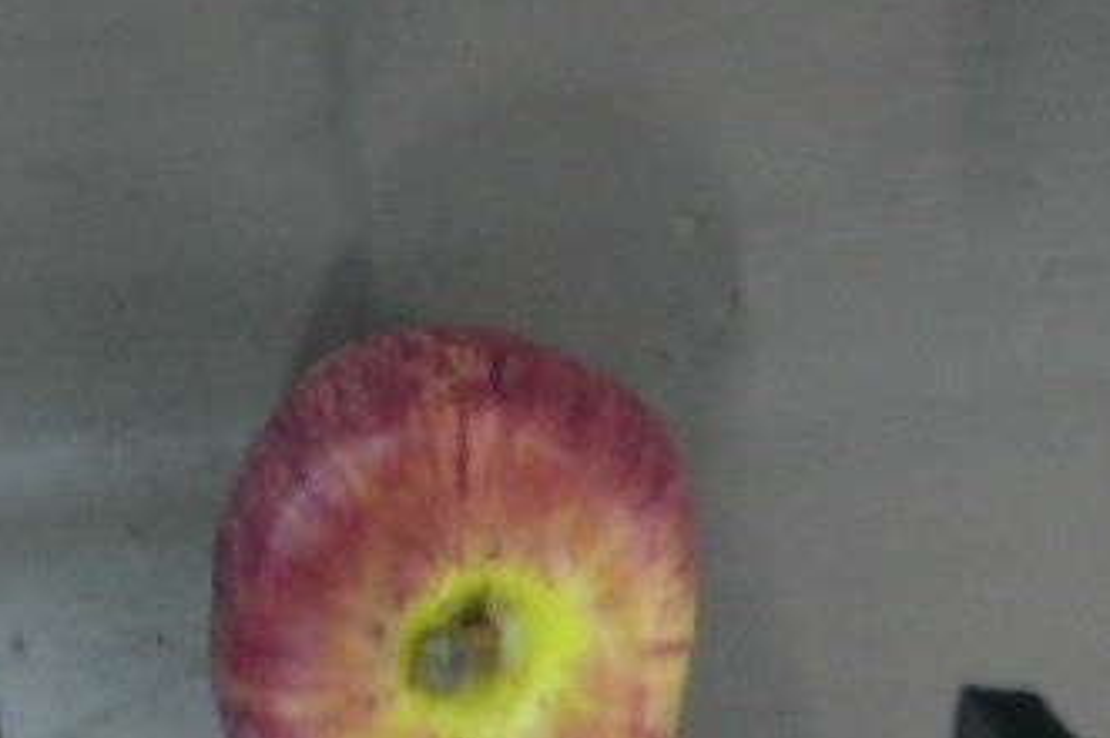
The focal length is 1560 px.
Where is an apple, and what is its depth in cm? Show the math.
Location: (454, 558)
Endpoints: (212, 620), (695, 620)
Size in the image = 695 - 212 = 483 px
True size ~ 5.8 cm
Distance from the camera = focal length * true size / size in the image = 1560 * 5.8 / 483 = 18.7 cm
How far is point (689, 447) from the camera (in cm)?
24.2
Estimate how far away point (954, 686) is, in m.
0.245
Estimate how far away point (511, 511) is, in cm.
18.1
